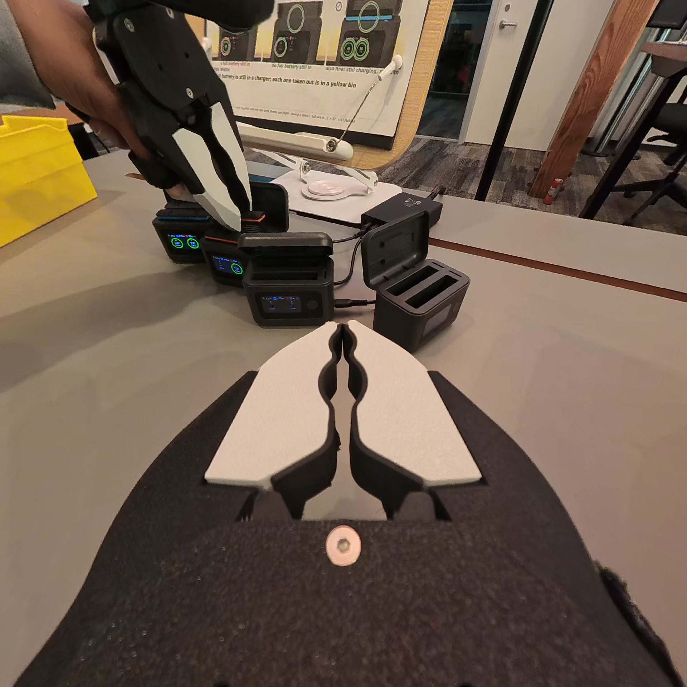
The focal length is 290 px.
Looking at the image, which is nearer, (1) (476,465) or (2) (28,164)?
(1) (476,465)

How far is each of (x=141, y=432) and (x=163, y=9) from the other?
280 millimetres

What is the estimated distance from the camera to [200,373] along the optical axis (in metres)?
0.237

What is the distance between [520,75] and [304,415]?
156.0 centimetres

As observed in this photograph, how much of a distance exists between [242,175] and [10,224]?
0.352 m

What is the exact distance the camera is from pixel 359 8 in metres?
0.276

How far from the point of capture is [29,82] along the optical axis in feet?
0.610

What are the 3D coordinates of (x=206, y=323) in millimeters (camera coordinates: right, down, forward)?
(-132, -19, 277)

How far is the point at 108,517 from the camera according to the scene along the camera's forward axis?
16.7cm

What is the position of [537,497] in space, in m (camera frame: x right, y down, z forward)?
(0.041, 0.032, 0.060)

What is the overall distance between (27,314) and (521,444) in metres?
0.452

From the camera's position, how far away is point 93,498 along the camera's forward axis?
0.569 ft

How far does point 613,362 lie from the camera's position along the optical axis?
0.802ft

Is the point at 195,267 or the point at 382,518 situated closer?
the point at 382,518

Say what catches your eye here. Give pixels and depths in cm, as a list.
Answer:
- instruction board [316, 74]: 30.9 cm
- orange-banded battery [253, 219]: 28.3 cm

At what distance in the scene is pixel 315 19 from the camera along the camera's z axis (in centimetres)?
29.6

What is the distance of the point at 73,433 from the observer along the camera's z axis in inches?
7.92

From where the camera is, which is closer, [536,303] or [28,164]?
[536,303]
